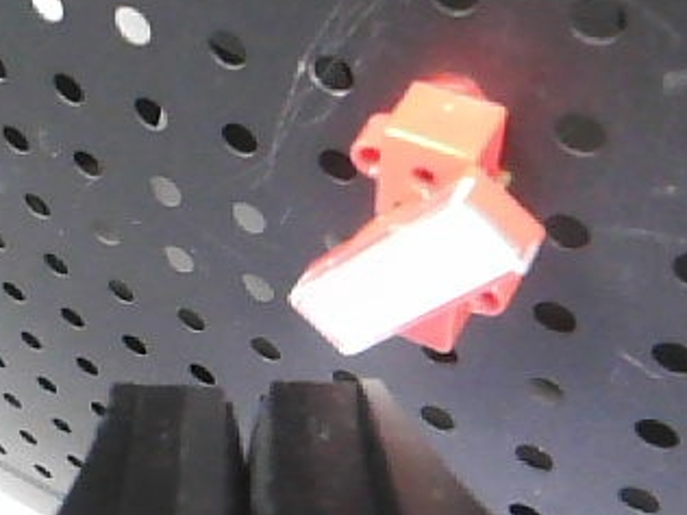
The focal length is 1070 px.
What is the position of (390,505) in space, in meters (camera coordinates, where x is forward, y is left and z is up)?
(0.093, -0.004, -0.021)

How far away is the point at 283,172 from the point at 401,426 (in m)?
0.074

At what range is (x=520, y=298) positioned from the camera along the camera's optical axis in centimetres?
16.4

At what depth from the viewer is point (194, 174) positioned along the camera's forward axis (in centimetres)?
18.1

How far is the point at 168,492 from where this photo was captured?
0.094 m

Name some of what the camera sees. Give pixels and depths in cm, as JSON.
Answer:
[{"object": "red switch", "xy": [425, 240], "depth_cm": 13.2}]

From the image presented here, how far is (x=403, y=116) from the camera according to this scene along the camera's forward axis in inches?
5.34

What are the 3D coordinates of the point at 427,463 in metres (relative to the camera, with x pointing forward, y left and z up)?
(0.097, -0.007, -0.018)

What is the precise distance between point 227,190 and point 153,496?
0.092 m

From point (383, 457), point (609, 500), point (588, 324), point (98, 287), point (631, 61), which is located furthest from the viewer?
point (98, 287)

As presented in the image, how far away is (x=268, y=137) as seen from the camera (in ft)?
0.549

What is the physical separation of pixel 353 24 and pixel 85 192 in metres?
0.075

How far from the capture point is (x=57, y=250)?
216 millimetres

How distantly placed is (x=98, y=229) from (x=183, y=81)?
48 millimetres

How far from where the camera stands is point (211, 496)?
3.72 inches

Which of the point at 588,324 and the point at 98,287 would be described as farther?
the point at 98,287

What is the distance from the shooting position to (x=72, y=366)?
0.243 metres

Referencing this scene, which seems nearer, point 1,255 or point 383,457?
point 383,457
